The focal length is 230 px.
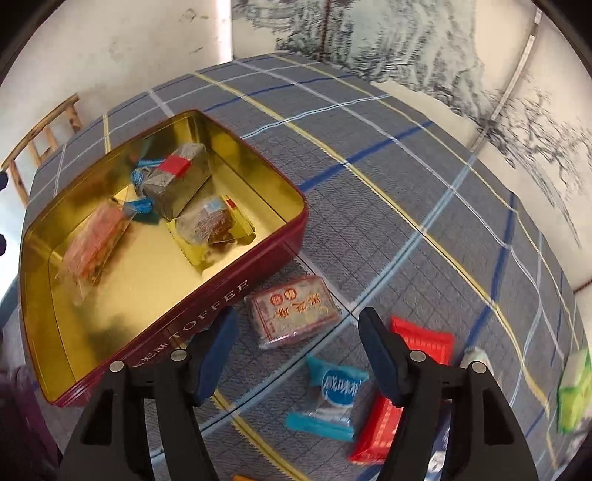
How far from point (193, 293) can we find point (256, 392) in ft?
0.252

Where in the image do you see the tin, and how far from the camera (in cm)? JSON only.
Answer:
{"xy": [207, 307], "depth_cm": 12.1}

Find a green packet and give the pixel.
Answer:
[574, 389]

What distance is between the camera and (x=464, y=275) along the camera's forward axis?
178 millimetres

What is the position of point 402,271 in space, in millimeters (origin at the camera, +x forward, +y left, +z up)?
(175, -87, -17)

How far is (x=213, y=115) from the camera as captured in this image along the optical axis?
26.0cm

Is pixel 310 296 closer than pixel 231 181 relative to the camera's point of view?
Yes

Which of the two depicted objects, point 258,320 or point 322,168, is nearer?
point 258,320

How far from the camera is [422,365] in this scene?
0.066 meters

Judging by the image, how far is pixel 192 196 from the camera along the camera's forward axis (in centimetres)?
19.0

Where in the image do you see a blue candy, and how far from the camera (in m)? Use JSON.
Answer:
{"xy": [337, 396], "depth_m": 0.105}

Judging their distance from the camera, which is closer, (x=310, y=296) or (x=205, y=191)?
(x=310, y=296)

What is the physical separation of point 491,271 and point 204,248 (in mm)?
285

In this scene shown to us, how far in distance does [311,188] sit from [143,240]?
16.0 cm

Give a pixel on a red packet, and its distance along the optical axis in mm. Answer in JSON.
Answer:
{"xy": [422, 340], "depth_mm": 136}

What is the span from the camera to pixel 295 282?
13.7cm

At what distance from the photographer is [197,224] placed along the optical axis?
0.151m

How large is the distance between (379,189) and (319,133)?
0.349 ft

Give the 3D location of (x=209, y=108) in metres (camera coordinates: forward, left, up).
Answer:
(0.270, 0.129, 0.209)

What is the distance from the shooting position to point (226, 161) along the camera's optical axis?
0.201 meters

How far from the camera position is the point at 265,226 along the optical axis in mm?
181
